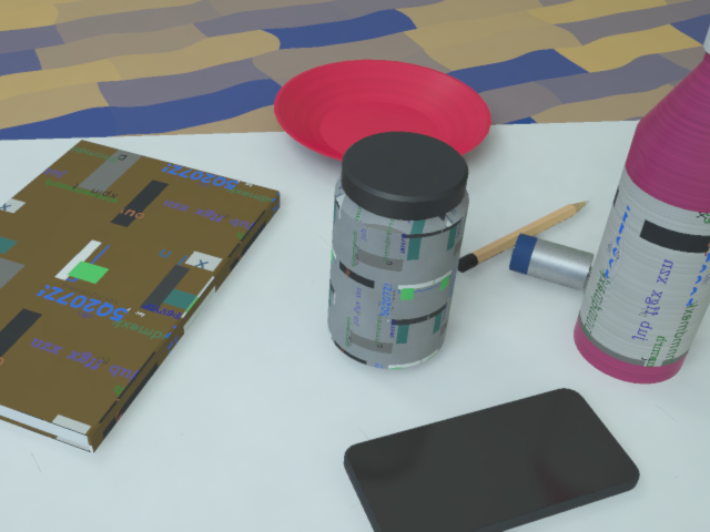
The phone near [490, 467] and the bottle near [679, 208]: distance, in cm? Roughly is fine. 16 cm
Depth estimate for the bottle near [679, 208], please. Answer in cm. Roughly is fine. 44 cm
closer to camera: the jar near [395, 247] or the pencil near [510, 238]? the jar
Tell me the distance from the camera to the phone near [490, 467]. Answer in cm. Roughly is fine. 45 cm
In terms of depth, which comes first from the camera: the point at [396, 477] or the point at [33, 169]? the point at [396, 477]
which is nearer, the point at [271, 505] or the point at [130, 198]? the point at [271, 505]
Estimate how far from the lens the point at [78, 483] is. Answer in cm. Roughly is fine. 43 cm
